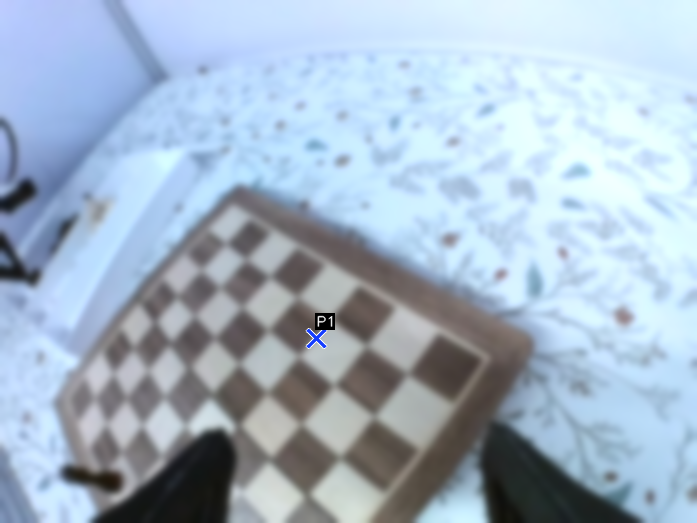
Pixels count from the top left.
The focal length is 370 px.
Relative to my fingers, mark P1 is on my left.
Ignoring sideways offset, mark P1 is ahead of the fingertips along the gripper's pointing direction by 121 millimetres.
